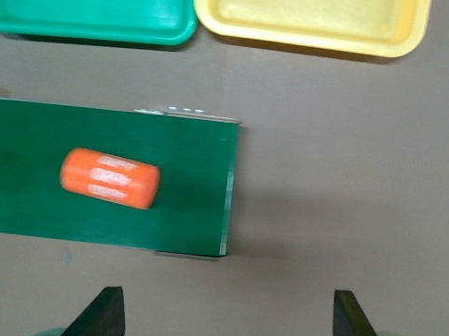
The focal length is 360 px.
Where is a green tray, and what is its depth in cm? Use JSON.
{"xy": [28, 137], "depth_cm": 38.0}
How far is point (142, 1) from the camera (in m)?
0.426
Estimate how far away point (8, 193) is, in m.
0.388
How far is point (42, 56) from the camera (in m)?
0.436
